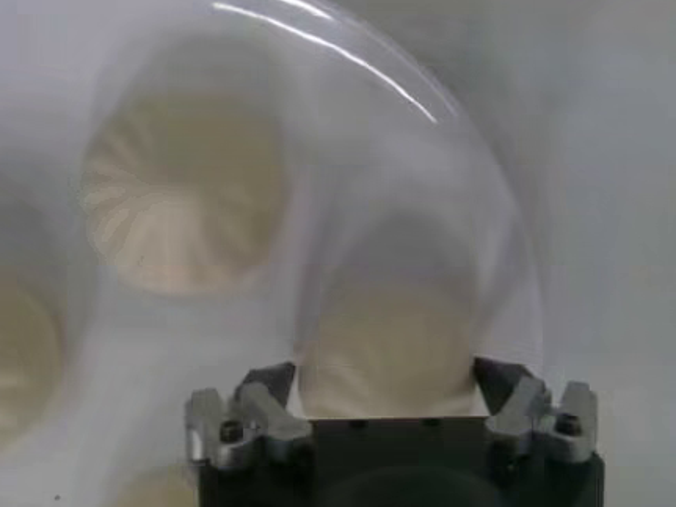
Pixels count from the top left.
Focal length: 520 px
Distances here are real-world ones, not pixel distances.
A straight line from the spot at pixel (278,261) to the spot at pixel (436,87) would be one hundred two millimetres long.
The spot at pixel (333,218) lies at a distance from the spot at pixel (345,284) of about thirty-one millimetres.
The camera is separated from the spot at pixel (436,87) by two hundred eighteen millimetres.
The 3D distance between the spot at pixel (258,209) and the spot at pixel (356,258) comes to fifty-two millimetres.
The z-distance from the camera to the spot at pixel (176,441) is two hundred thirty-five millimetres.
